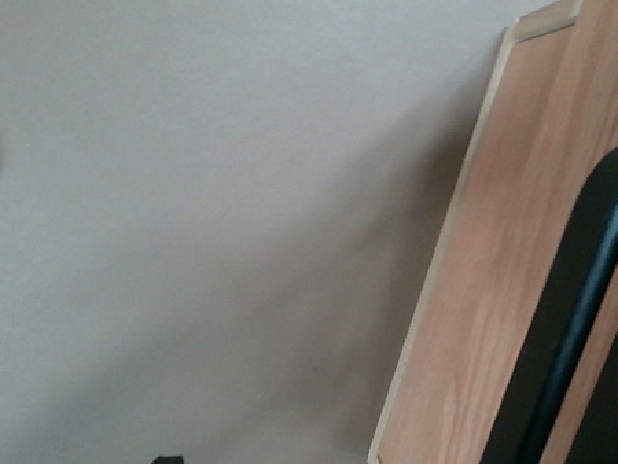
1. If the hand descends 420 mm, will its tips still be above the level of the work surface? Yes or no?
No.
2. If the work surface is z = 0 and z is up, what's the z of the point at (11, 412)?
Its height is 0 mm.
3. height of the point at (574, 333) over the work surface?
Its height is 264 mm.
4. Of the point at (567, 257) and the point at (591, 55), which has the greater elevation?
It's the point at (567, 257).
